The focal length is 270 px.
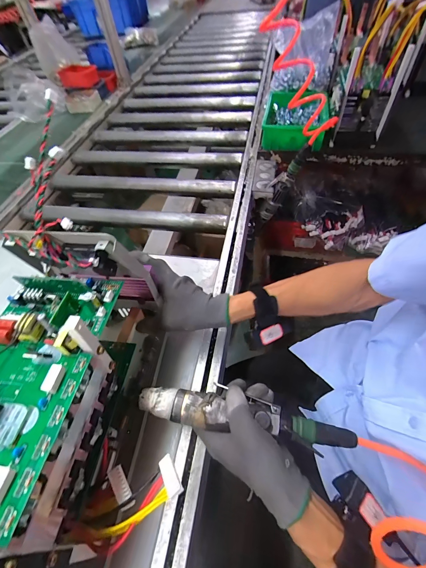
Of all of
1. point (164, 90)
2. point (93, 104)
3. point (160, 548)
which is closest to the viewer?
point (160, 548)

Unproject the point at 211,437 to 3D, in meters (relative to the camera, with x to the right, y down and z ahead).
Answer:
(-0.002, 0.187, 0.330)

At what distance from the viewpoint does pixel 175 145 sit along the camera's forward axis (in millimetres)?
1023

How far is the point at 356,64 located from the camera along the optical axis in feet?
2.204

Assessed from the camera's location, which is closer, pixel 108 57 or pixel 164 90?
pixel 108 57

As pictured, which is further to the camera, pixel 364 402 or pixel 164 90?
pixel 164 90

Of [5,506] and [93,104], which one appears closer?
[5,506]

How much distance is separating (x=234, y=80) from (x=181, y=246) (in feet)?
3.004

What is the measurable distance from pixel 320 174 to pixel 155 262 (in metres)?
0.928

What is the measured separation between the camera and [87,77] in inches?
45.20

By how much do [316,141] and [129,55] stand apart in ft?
6.022

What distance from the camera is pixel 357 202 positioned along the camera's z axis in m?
1.048

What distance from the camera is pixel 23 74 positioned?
101.8cm

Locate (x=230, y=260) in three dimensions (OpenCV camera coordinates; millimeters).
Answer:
(37, -49, 572)

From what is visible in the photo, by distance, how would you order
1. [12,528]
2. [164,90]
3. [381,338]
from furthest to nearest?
1. [164,90]
2. [381,338]
3. [12,528]

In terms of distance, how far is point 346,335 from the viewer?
1.716ft

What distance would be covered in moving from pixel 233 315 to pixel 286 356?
226 millimetres

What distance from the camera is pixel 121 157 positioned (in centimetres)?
93.6

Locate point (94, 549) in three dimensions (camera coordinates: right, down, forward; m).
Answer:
(-0.121, 0.272, 0.276)

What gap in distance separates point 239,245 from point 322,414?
352mm

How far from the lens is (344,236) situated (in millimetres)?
925

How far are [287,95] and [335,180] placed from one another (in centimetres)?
37.5

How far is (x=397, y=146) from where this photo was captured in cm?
75.8
